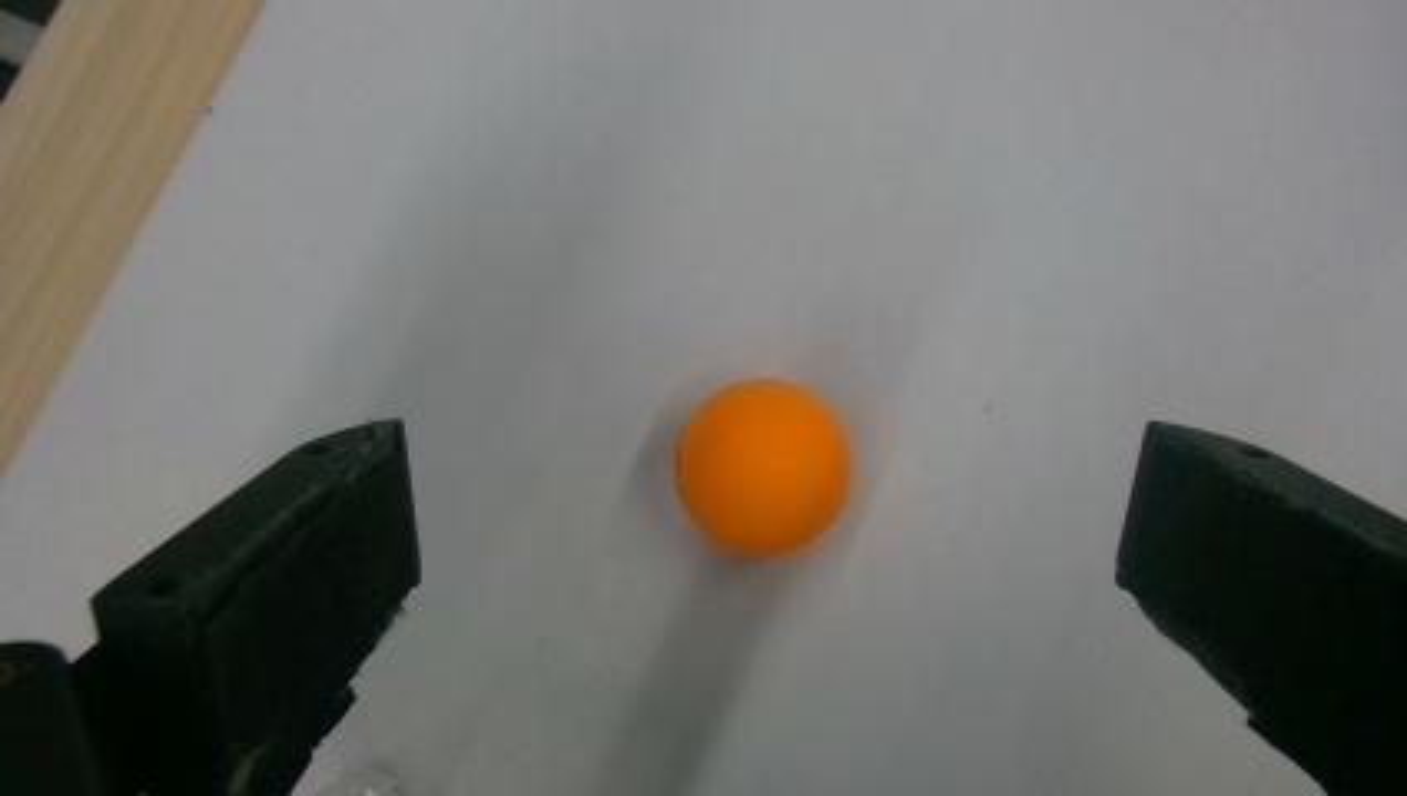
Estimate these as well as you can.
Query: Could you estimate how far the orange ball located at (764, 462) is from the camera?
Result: 152 mm
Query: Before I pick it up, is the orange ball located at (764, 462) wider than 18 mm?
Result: yes
